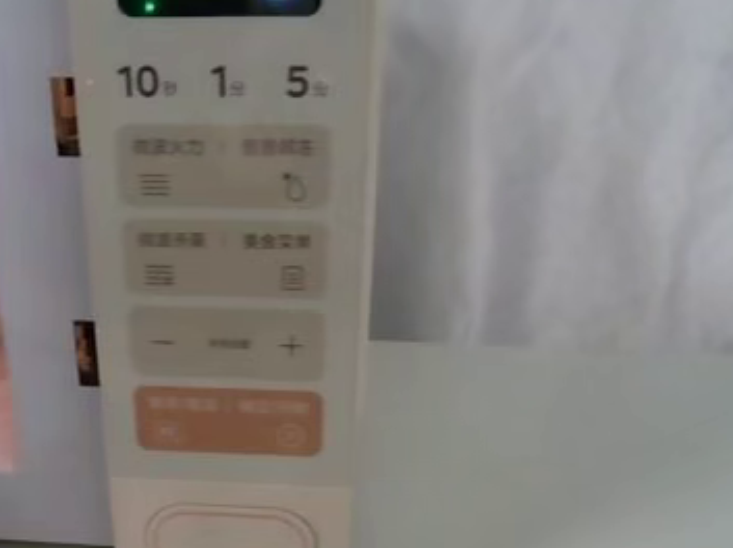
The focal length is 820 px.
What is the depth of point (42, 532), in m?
0.312
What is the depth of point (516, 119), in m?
0.549
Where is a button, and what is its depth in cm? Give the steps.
Pixel: (264, 345)
Endpoints: (131, 342), (322, 346)
Apparent span = sqrt((322 - 131)**2 + (346 - 342)**2) = 191 px
Physical span ~ 5.7 cm
Depth = focal length * physical span / apparent span = 820 * 5.7 / 191 = 24.5 cm
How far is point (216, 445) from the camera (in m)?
0.259
